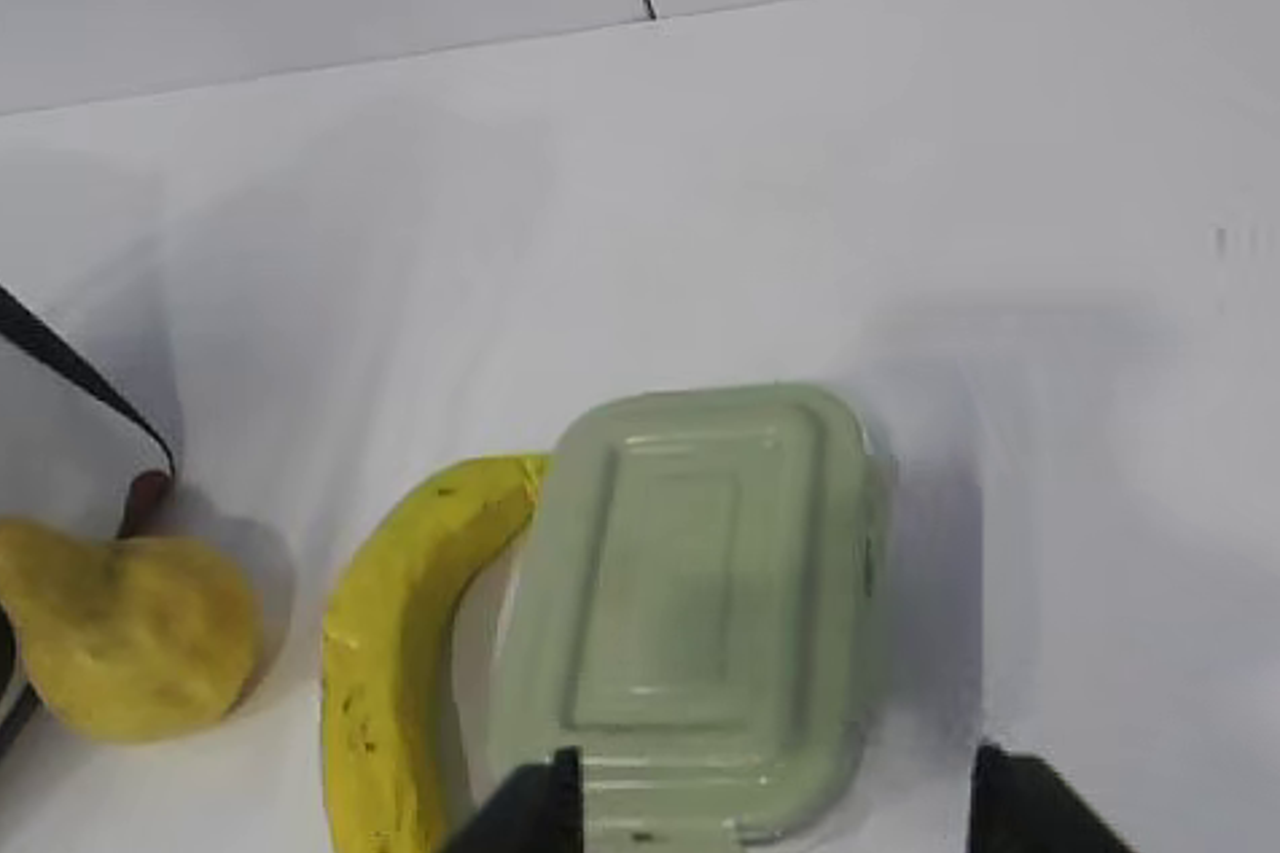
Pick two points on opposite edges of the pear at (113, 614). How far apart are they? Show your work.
Real span ≈ 6.5 cm
Edge pixels: (100, 737), (122, 542)
Span in pixels = √((122 - 100)² + (737 - 542)²) = 196 px
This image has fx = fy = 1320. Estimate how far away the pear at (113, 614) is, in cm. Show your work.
Distance = focal length · real span / span in pixels = 1320 · 6.5 / 196 = 43.8 cm
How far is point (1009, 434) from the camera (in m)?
0.45
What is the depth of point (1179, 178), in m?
0.49
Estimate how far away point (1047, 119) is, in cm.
52.7
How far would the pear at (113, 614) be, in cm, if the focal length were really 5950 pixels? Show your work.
Distance = focal length · real span / span in pixels = 5950 · 6.5 / 196 = 197.3 cm
